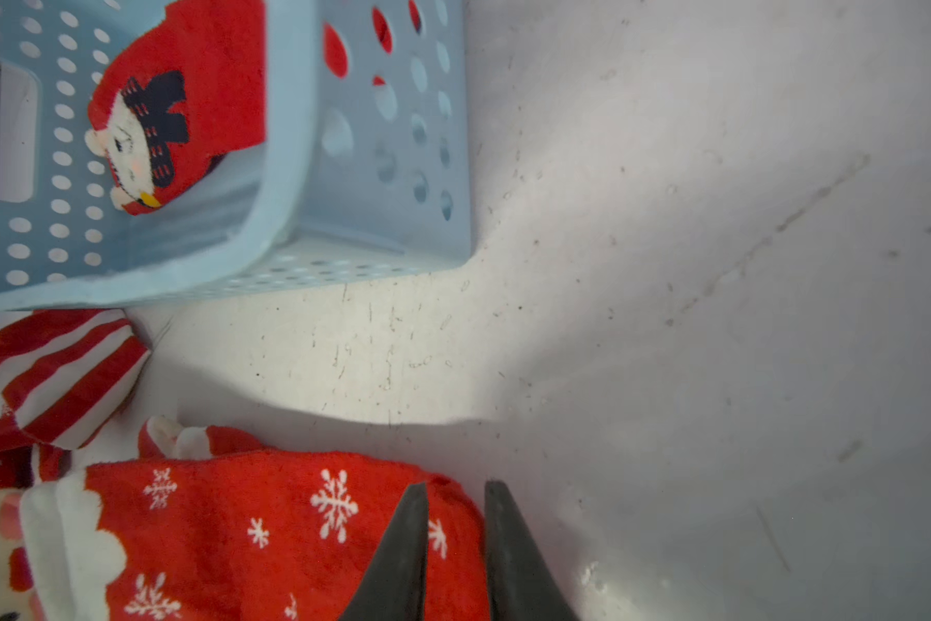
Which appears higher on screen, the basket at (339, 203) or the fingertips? In the shot, the basket at (339, 203) appears higher than the fingertips.
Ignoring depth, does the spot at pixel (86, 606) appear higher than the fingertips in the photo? No.
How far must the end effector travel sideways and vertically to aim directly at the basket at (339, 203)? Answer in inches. Needs 0.8 inches left and 2.9 inches up to point at the basket at (339, 203).
